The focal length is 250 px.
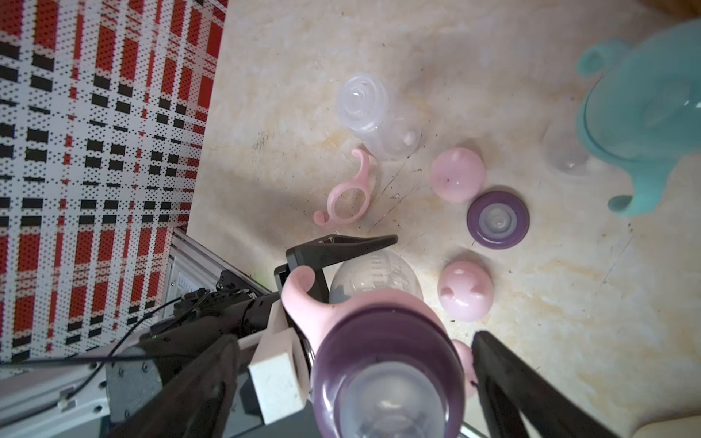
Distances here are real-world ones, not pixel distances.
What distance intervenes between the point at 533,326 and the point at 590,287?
73 millimetres

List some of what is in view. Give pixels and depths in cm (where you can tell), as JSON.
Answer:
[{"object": "loose pink handle ring", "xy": [346, 196]}, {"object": "purple teat collar", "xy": [386, 364]}, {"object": "bare clear bottle", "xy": [368, 110]}, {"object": "teal-capped bottle", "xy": [644, 102]}, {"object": "loose purple collar", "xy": [497, 219], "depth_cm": 29.6}]

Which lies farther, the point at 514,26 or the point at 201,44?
the point at 201,44

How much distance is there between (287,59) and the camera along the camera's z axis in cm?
47.1

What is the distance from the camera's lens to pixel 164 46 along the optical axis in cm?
50.7

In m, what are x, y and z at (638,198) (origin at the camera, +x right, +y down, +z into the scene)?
(0.219, -0.012, 0.188)

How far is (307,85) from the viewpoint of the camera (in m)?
0.451

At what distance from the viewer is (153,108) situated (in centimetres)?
52.0

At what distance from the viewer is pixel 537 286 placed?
0.300 m

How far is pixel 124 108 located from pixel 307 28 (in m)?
0.388

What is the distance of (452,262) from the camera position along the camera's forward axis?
1.100ft

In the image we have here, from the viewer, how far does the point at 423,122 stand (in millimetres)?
359

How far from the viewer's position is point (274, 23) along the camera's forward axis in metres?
0.485

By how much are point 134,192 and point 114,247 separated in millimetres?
121

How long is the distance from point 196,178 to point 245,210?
0.183 m

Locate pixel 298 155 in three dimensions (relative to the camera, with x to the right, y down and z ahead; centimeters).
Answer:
(-10.1, -10.5, 46.1)

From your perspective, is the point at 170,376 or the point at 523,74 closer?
the point at 170,376

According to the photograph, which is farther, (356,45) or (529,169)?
(356,45)
